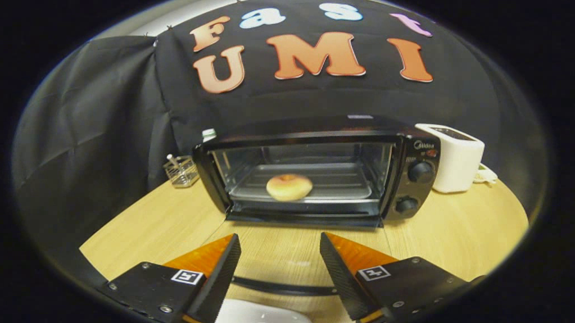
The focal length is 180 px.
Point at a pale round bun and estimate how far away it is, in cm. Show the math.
Location: (289, 187)
Edges: (266, 187), (312, 187)
Size in the image = 312 - 266 = 46 px
Actual size ~ 7.5 cm
Distance = focal length * actual size / size in the image = 180 * 7.5 / 46 = 29.3 cm
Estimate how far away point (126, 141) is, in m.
0.706
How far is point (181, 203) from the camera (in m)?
0.506
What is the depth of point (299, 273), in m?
0.229
